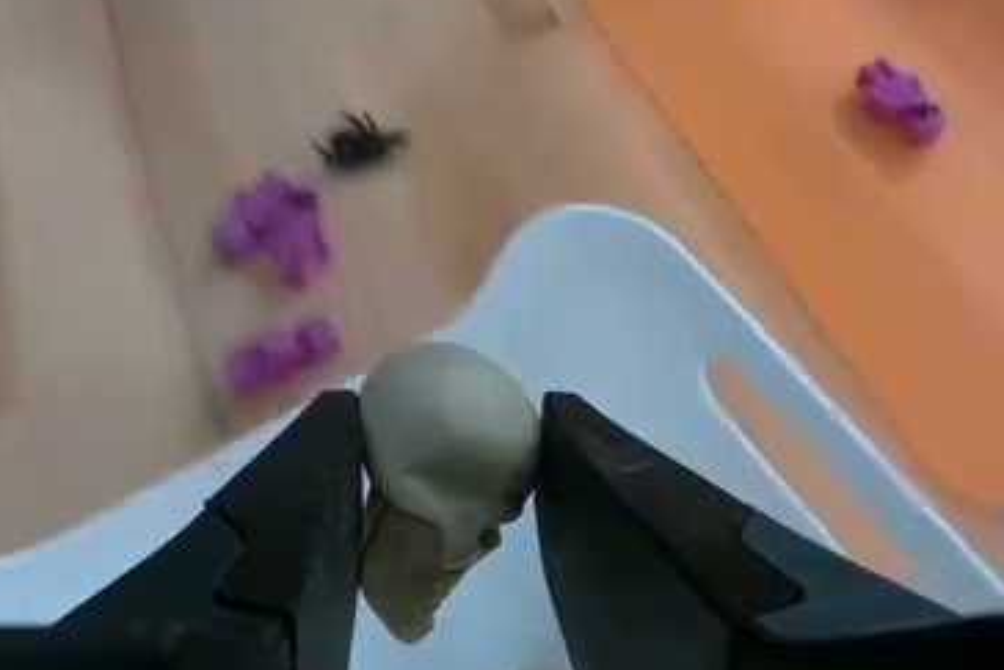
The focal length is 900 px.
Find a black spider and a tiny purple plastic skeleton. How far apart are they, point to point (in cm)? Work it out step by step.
Black spider: pixel (362, 144), depth ≈ 31.6 cm
Tiny purple plastic skeleton: pixel (895, 95), depth ≈ 29.1 cm
Offset in the image plane ≈ 17.5 cm
Depth offset = 31.6 - 29.1 = 2.5 cm
Total distance = sqrt(offset in the image plane^2 + depth offset^2) = sqrt(17.5^2 + 2.5^2) = 17.7 cm
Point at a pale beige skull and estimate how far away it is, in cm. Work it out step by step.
Position in the image: (453, 431)
Opposite edges: (448, 342), (452, 588)
Size in the image = sqrt((452 - 448)^2 + (588 - 342)^2) = 246 px
Physical size ≈ 2.9 cm
Depth = focal length * physical size / size in the image = 900 * 2.9 / 246 = 10.6 cm
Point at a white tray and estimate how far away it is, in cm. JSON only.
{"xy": [599, 312], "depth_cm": 20.8}
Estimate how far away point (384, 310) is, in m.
0.280
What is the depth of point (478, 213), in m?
0.296
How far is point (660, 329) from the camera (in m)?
0.199
